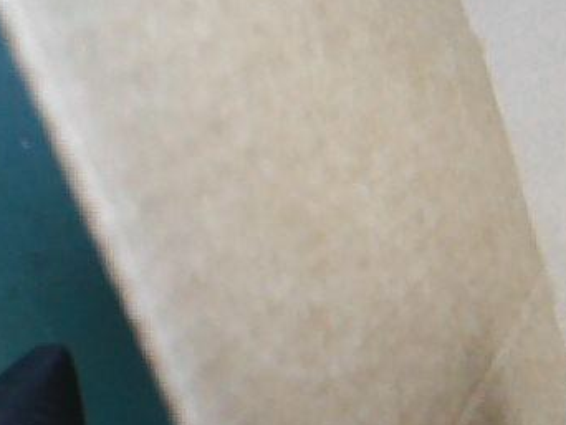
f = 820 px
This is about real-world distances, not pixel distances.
Query: What's the length of the vector from the spot at pixel (474, 48) to the spot at pixel (78, 351)?
Result: Roughly 11.7 centimeters in a straight line.
Query: Give me the depth of the spot at pixel (113, 410).
Result: Its depth is about 19.9 centimeters.
Query: Roughly how far is the spot at pixel (113, 410) from the spot at pixel (563, 262) in the actual scene?
Result: Looks like 11.6 centimeters.
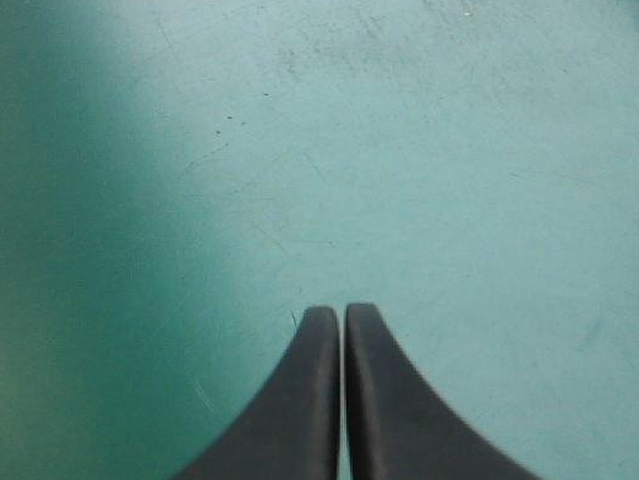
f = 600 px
Query: What's the length of the vector from the spot at pixel (197, 244) to the spot at pixel (562, 195)?
Result: Roughly 20.4 centimeters in a straight line.
Query: Give me the depth of the spot at pixel (129, 41).
Result: Its depth is about 43.4 centimeters.
Query: Roughly how far is the spot at pixel (601, 194) from the spot at pixel (115, 413) in the actual scene?
Result: Looks like 27.4 centimeters.
